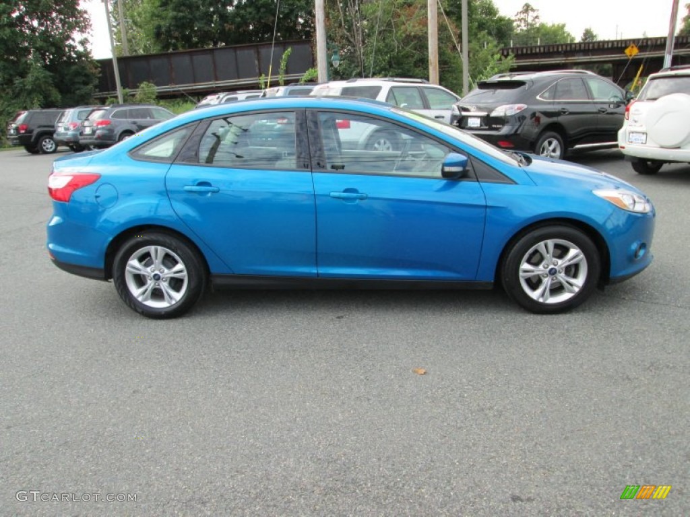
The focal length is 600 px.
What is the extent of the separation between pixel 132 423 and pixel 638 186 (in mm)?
8645

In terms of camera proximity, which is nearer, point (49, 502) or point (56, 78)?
point (49, 502)

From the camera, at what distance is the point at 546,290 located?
4.40m

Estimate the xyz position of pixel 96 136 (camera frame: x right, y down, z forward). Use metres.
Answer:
(-7.92, -3.88, 19.00)

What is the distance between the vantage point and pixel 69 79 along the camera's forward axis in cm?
3231

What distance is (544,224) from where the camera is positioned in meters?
4.37

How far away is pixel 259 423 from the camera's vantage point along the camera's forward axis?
3143 mm

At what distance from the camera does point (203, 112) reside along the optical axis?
15.2ft

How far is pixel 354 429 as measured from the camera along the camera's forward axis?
3062 mm

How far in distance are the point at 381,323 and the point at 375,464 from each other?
5.62 feet

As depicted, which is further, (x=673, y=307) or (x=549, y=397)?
(x=673, y=307)

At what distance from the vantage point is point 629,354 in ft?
12.4

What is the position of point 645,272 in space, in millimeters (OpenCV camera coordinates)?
(2693, 124, 5328)

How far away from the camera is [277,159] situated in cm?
447

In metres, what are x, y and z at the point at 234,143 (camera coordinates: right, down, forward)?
(-0.84, -0.87, 4.53)

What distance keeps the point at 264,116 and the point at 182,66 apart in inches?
1313

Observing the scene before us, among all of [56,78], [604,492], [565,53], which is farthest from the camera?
[565,53]

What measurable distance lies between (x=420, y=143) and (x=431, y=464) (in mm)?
2460

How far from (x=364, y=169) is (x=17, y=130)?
23.7 metres

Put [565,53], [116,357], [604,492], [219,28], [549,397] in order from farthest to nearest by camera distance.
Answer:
[565,53] → [219,28] → [116,357] → [549,397] → [604,492]

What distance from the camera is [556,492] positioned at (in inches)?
100

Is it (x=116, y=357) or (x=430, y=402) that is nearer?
(x=430, y=402)

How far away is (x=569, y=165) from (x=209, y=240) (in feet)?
9.76
